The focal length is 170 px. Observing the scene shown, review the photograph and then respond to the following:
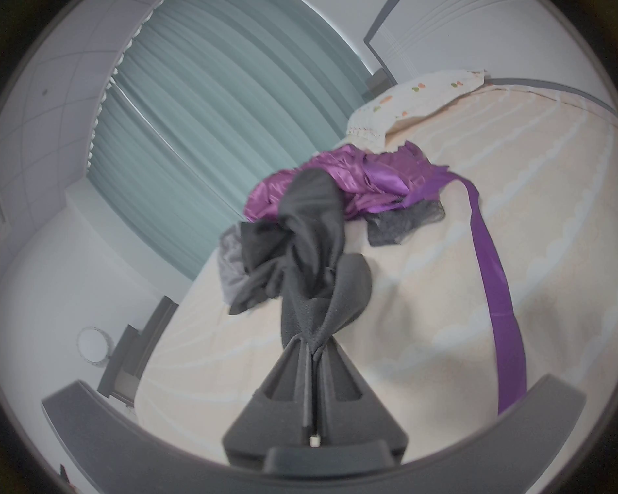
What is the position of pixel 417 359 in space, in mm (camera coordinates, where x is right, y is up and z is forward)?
(76, -79, 92)

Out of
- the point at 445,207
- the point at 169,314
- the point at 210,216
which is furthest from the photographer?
the point at 169,314

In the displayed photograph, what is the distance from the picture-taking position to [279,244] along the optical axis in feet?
0.876

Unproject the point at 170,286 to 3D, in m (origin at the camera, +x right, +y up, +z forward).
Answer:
(-2.073, -0.580, 2.053)

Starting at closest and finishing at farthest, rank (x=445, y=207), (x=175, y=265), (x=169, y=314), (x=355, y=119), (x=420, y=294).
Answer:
(x=420, y=294)
(x=445, y=207)
(x=355, y=119)
(x=169, y=314)
(x=175, y=265)

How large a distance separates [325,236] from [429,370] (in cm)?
15.7

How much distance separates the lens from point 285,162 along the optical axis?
1338 mm

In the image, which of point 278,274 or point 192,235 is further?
point 192,235

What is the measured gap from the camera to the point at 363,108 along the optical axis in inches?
27.20

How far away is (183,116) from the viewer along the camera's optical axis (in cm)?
104.2

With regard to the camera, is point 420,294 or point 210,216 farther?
point 210,216

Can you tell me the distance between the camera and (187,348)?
38.0 centimetres

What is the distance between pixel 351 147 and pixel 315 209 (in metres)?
0.151

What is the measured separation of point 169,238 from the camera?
6.219ft

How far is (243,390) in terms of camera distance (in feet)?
0.548

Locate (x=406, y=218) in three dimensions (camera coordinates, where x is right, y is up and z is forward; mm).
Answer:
(113, 33, 177)

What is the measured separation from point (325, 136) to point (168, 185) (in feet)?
5.566

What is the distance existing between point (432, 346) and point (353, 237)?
0.170 m

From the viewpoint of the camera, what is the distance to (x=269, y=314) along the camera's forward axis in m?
0.244

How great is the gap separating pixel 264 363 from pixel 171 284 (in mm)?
2798

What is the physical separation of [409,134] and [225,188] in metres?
1.591

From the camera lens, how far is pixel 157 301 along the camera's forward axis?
1.867 m

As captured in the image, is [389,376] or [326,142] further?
[326,142]
